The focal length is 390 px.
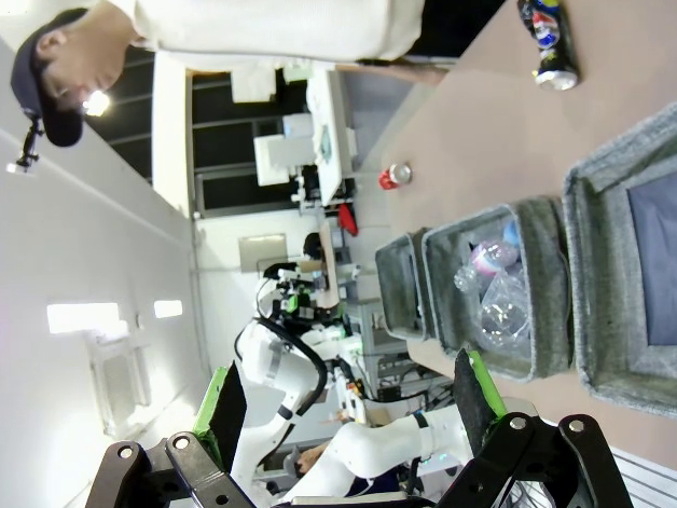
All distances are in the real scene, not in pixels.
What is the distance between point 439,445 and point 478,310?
0.43 metres

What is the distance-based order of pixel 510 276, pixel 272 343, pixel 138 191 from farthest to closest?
pixel 138 191 → pixel 272 343 → pixel 510 276

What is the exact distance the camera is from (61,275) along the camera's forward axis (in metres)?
2.17

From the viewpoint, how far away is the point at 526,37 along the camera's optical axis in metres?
0.43

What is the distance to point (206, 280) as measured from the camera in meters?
5.66

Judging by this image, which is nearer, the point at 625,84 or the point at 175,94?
the point at 625,84

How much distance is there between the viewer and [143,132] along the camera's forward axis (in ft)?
17.02

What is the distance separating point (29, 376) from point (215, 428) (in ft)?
7.57

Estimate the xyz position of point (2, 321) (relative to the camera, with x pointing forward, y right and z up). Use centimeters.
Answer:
(147.0, -171.3, -33.2)

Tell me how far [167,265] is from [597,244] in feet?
15.86

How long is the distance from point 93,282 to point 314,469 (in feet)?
8.29

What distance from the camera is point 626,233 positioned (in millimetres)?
324

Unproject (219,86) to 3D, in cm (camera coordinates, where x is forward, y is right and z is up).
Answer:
(575.9, -189.3, 267.8)

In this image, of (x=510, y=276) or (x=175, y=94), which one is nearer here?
(x=510, y=276)

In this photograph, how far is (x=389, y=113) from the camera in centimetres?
338.3

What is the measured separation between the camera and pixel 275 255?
584.9cm

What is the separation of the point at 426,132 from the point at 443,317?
1.300 ft

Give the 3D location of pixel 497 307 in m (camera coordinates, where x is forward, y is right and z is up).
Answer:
(0.538, 0.230, -0.077)

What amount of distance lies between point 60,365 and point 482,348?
7.984 feet

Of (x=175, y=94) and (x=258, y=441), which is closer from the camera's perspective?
(x=258, y=441)

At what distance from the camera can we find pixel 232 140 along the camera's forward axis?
577.9cm

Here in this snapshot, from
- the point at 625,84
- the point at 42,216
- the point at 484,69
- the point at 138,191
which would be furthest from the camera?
the point at 138,191

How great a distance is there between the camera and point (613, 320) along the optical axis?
1.100 ft
